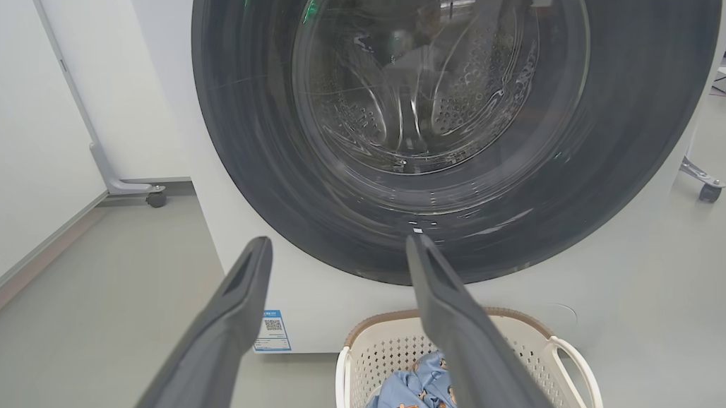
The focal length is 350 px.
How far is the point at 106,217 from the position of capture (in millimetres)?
987

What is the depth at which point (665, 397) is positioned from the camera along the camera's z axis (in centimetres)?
57.4

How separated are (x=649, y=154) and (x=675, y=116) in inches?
1.61

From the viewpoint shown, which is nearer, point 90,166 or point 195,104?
point 195,104

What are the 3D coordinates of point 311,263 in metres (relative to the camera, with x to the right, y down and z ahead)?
(-0.073, 0.084, 0.480)

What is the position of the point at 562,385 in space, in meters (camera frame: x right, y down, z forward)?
(0.240, 0.219, 0.431)

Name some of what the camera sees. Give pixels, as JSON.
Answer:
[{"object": "blue label", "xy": [270, 330]}]

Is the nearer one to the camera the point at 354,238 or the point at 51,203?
the point at 354,238

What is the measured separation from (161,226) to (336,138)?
2.565ft

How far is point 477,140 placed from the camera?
0.407 meters

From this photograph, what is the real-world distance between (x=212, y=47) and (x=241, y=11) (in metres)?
0.042

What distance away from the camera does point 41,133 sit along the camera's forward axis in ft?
2.698

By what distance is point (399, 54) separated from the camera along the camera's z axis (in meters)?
0.360

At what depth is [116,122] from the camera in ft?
3.152

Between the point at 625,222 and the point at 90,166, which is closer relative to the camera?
the point at 625,222

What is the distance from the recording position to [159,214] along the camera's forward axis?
988 millimetres

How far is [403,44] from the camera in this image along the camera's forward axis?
0.355 m

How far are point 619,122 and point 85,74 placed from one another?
1191 millimetres
